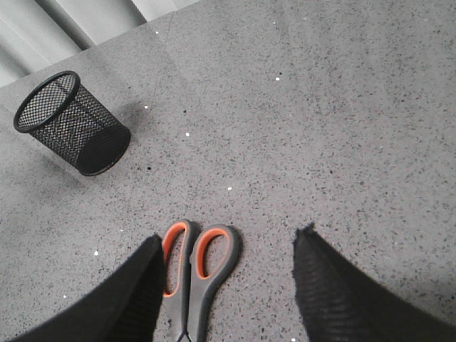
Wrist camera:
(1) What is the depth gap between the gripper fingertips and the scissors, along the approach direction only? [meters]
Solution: 0.121 m
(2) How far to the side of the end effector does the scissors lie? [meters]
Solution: Left by 0.033 m
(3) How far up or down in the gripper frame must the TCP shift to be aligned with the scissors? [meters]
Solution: Down by 0.129 m
